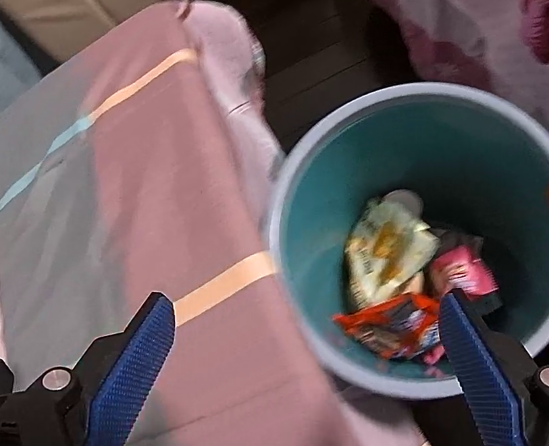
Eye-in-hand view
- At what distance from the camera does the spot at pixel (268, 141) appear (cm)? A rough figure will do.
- 47 centimeters
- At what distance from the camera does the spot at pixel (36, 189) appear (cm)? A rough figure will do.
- 34 centimeters
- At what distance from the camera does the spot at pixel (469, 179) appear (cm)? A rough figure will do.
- 36 centimeters
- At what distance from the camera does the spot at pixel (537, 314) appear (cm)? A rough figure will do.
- 25 centimeters
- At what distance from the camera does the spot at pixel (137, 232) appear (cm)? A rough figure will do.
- 27 centimeters
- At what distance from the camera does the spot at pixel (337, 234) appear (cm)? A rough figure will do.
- 42 centimeters
